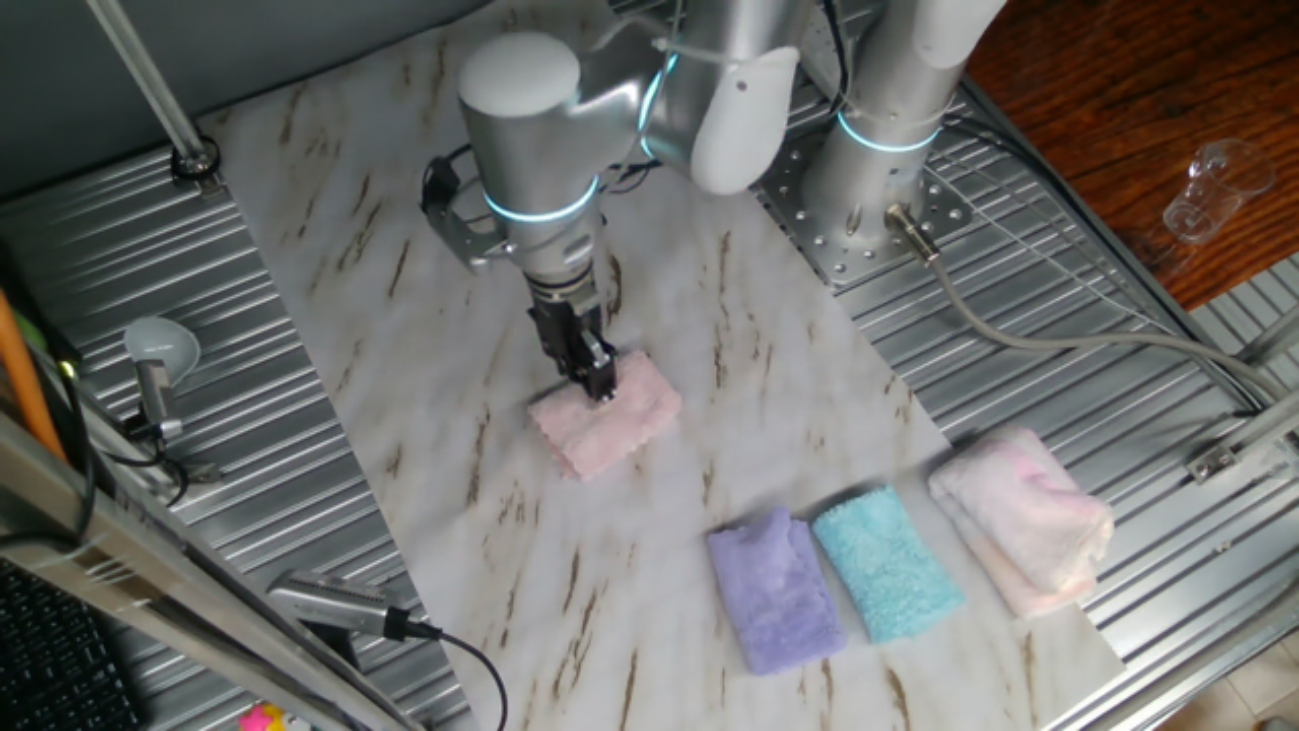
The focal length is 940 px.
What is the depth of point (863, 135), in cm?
108.0
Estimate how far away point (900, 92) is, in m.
1.006
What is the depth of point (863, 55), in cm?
101.4
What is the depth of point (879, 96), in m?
1.023
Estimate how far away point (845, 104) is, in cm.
108.3
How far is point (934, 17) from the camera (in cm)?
89.4
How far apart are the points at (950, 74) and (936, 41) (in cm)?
7.0
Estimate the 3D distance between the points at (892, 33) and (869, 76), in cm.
6.3
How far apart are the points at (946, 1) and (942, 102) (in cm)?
17.0
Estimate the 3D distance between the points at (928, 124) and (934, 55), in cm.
11.5
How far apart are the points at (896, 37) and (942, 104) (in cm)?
11.7
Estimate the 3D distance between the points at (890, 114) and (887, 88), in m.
0.036
